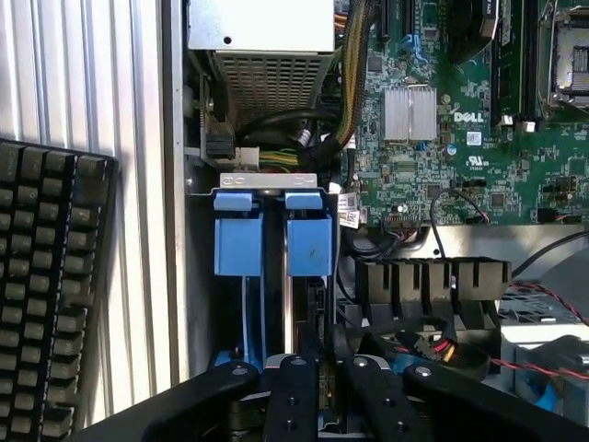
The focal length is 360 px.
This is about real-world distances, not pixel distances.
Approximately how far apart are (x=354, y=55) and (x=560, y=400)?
0.228 m

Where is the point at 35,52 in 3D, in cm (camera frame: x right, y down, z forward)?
(-22.2, -14.9, 30.7)

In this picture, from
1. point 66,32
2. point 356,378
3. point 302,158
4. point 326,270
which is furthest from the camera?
point 66,32

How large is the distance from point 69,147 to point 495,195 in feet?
1.230

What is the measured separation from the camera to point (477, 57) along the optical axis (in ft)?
1.011

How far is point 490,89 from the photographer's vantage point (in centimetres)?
31.0

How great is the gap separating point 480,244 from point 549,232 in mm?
66

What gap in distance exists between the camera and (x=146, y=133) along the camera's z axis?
1.040ft

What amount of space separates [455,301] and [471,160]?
0.447 feet

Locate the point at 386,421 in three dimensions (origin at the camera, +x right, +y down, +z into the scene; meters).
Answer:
(0.020, 0.042, 0.077)

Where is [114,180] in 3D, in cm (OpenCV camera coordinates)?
(-15.2, -3.8, 30.6)

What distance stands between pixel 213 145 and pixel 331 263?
0.081 meters

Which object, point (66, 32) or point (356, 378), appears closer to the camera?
point (356, 378)

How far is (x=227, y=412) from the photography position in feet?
0.314

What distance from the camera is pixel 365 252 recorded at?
29.7cm

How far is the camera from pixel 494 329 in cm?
23.6

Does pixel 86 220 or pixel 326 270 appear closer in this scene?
pixel 326 270

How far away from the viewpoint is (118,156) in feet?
1.037

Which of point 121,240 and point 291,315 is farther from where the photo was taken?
point 121,240

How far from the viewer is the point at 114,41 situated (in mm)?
311

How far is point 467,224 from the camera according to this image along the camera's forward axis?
31.8cm

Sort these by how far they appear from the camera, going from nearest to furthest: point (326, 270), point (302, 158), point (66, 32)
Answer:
point (326, 270) < point (302, 158) < point (66, 32)

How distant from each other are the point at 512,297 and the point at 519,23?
222 mm
